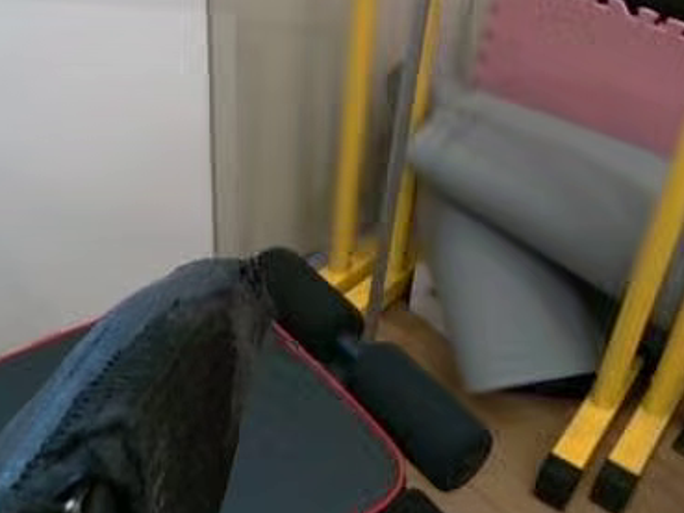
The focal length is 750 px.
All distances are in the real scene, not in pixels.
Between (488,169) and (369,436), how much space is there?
63.8cm

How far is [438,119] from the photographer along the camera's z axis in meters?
1.158

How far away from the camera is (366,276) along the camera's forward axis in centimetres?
140.2

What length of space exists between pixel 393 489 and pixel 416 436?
0.165 feet

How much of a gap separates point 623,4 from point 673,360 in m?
0.584

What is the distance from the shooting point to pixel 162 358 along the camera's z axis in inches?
3.13

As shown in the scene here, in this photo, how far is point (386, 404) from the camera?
59.2 centimetres

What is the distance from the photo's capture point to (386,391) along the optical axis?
60.0 cm

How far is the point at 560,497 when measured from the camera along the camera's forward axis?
1071 mm

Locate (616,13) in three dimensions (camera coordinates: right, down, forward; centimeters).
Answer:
(46.0, -40.6, 119.7)

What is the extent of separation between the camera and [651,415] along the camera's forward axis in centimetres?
115.4

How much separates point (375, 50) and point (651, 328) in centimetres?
64.4

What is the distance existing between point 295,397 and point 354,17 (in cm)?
69.8

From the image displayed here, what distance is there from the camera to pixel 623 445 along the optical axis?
1.111 m

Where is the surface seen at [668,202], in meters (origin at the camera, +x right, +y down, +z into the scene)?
(0.425, -0.069, 0.944)

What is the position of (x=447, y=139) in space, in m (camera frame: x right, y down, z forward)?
(0.162, -0.178, 1.131)

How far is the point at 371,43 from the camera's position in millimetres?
1134
